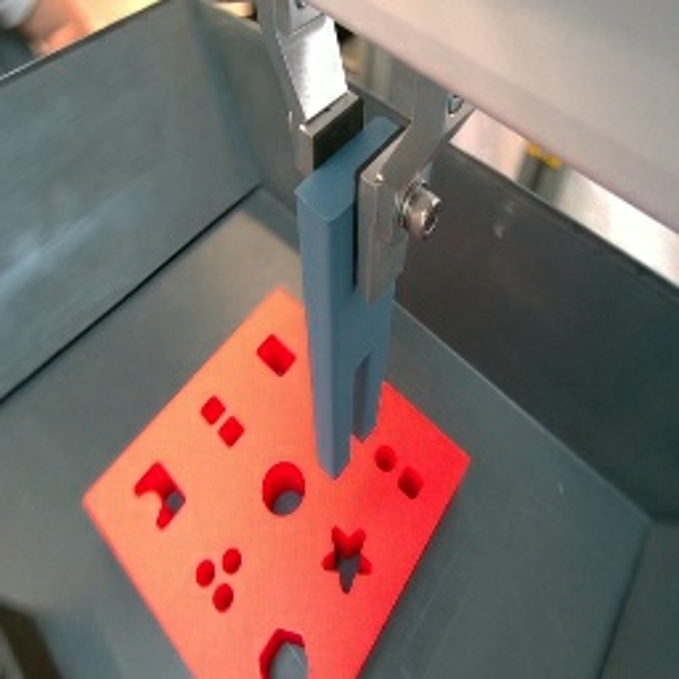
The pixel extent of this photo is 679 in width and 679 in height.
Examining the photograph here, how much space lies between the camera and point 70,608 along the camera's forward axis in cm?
34.5

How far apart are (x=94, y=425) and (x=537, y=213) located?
451mm

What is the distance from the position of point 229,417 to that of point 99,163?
0.296 meters

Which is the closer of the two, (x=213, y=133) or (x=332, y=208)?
(x=332, y=208)

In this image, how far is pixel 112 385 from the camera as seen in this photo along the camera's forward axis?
1.452ft

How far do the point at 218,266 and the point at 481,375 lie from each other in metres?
0.328

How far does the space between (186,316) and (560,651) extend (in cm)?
44.0

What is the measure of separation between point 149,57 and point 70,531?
1.365 feet

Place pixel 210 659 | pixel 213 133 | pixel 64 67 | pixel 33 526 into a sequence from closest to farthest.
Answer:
1. pixel 210 659
2. pixel 33 526
3. pixel 64 67
4. pixel 213 133

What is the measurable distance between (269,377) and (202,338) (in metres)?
0.124

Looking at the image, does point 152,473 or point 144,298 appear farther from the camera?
point 144,298

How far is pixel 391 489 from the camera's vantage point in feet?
1.117

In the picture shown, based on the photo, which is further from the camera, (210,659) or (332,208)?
(210,659)

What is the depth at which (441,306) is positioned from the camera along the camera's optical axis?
455 millimetres

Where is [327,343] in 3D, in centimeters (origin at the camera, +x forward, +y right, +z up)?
(15.8, -0.2, -0.1)

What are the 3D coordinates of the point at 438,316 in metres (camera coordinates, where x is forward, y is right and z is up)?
(0.462, 0.119, 0.019)

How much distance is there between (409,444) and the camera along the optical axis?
35.9 cm

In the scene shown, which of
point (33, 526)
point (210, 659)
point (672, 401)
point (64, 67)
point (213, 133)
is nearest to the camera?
point (210, 659)

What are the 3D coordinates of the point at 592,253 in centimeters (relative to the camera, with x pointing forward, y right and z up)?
(33.4, 21.2, 5.3)

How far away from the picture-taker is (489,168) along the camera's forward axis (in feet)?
1.223

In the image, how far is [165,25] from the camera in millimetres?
515

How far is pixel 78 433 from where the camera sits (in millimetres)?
417

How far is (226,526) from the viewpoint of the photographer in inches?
12.85
